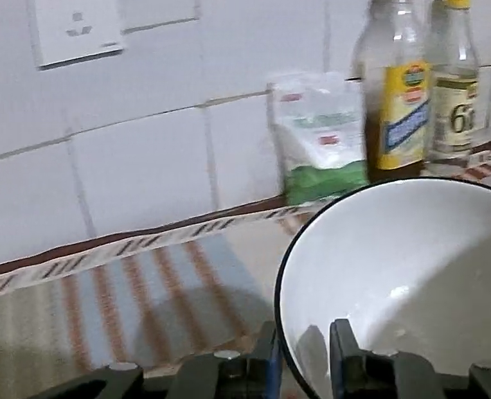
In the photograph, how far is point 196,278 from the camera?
0.459 m

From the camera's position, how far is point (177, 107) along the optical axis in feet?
1.665

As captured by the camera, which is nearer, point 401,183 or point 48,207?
point 401,183

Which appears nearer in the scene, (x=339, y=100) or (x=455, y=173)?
(x=339, y=100)

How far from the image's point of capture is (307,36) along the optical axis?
0.526 m

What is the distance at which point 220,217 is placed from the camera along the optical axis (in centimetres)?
56.7

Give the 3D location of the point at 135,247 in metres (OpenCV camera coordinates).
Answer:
(-0.120, 0.051, 0.512)

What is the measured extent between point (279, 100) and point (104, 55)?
8.02 inches

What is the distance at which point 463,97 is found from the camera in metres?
0.559

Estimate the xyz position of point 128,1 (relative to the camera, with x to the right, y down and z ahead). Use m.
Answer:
(-0.119, -0.195, 0.436)

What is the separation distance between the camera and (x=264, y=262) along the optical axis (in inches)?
18.74

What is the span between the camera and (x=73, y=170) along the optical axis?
491mm

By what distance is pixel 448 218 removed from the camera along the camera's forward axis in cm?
18.8

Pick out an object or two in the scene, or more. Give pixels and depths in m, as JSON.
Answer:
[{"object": "cloth-covered counter", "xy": [53, 299], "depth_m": 0.444}]

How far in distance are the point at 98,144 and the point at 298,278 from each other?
38.0 cm

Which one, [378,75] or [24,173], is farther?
[378,75]

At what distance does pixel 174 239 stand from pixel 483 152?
48.0 cm

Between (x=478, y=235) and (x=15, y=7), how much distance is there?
43.2 cm
